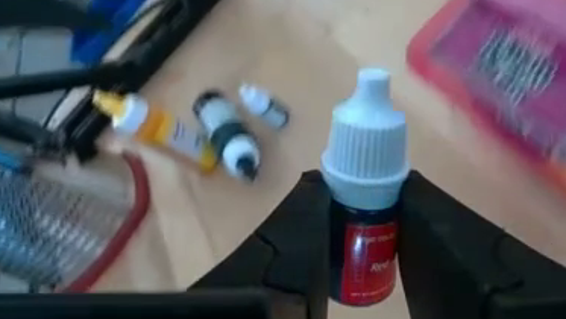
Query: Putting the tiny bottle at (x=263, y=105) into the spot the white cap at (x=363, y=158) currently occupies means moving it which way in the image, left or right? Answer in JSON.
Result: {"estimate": "right"}
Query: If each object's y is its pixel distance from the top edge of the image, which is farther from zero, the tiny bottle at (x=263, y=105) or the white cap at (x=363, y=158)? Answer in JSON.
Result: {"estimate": "the white cap"}
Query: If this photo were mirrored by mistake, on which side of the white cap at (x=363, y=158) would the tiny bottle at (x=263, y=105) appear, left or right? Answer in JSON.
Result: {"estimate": "right"}
